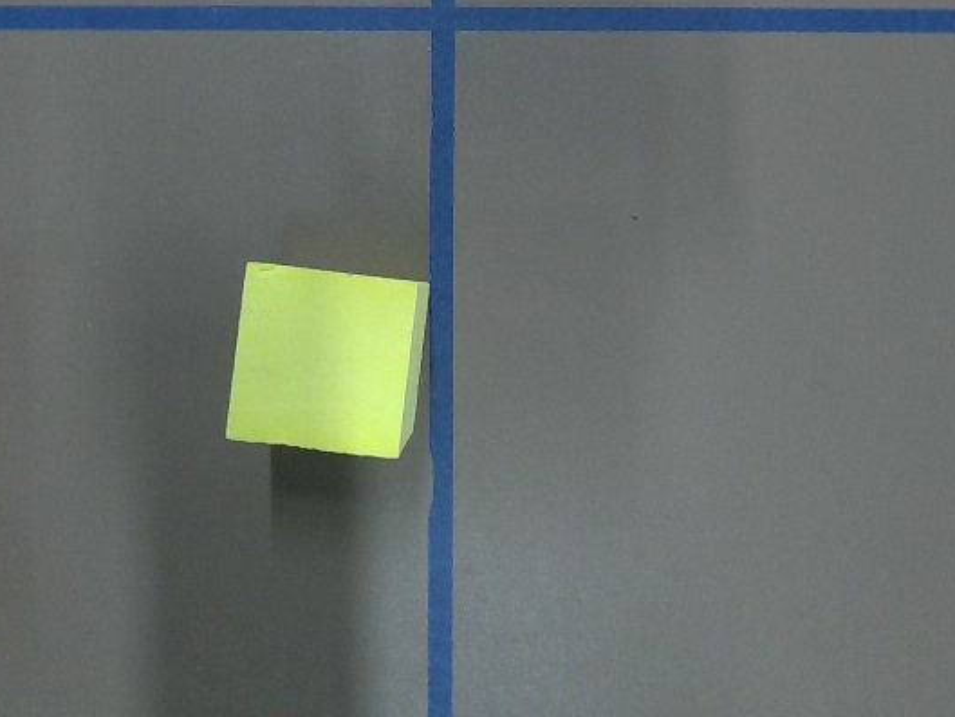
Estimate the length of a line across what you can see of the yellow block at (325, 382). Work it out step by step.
Real span ≈ 6.1 cm
Endpoints: (317, 450), (338, 274)
Span in pixels = √((338 − 317)² + (450 − 274)²) = 177 px
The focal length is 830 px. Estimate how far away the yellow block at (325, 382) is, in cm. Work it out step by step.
Distance = focal length × real span ÷ span in pixels = 830 × 6.1 ÷ 177 = 28.6 cm
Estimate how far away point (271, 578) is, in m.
0.349
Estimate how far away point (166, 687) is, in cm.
34.9
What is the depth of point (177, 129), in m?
0.349
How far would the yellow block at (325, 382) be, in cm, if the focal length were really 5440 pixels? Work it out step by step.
Distance = focal length × real span ÷ span in pixels = 5440 × 6.1 ÷ 177 = 187.5 cm
